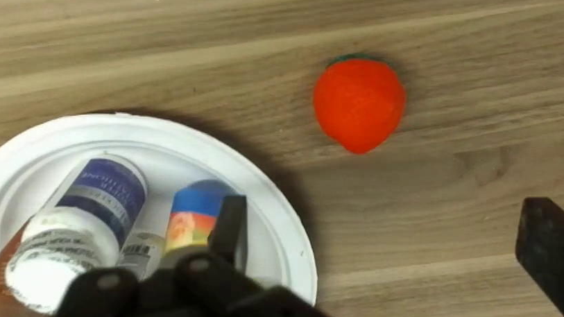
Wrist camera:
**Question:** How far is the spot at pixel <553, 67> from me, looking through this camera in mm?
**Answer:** 265

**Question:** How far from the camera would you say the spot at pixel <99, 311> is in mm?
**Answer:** 99

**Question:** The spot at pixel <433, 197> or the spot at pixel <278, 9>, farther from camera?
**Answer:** spot at pixel <433, 197>

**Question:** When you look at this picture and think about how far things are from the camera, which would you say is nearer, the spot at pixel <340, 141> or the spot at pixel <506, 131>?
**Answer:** spot at pixel <340, 141>

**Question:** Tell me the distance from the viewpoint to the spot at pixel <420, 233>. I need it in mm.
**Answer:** 316

